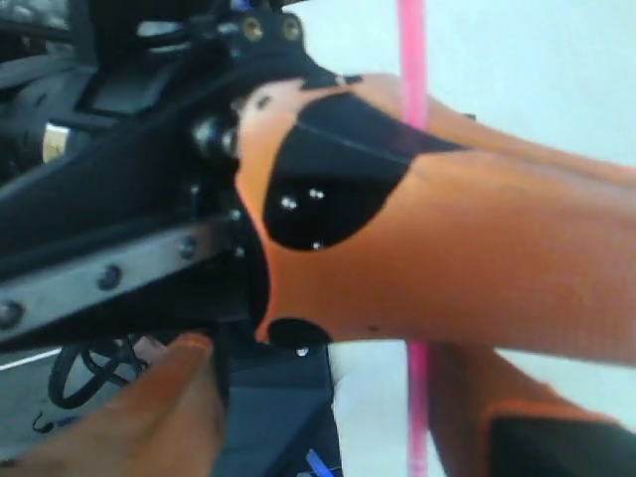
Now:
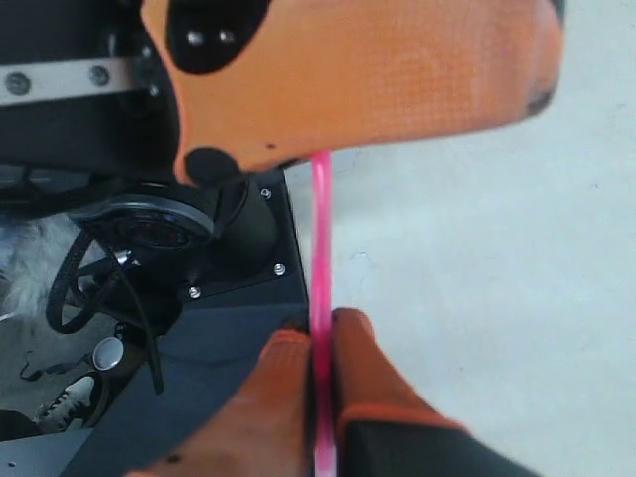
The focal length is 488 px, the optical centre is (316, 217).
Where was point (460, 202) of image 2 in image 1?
hidden
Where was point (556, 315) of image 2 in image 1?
[617, 420]
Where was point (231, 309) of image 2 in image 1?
[246, 387]
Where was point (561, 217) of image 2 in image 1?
hidden
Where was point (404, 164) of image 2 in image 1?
hidden
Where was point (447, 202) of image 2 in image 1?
hidden
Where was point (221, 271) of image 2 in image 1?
[237, 345]
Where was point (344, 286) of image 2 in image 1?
[372, 368]
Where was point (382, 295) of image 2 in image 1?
hidden
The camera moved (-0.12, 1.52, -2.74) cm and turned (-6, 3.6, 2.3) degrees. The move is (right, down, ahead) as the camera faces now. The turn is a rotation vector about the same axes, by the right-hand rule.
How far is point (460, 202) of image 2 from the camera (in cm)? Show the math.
In image 1: hidden, so can't triangulate
Depth by eye ≈ 42.2 cm
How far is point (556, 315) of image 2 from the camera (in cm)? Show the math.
In image 1: (617, 420)
Lens distortion: small
Corrected for the turn = (617, 420) rotated by (6, -3.6, -2.3) degrees = (573, 346)
Parallax in y = 346 - 315 = 31 px
Pixels from centre = 346 - 217 = 129 px
Depth = (focal length · move down - pixels from centre · move ahead) / parallax = (488 · 1.52 - 129 · (-2.74)) / 31 = (741.76 - (-353.46)) / 31 = 1095.22 / 31 = 35.3 cm
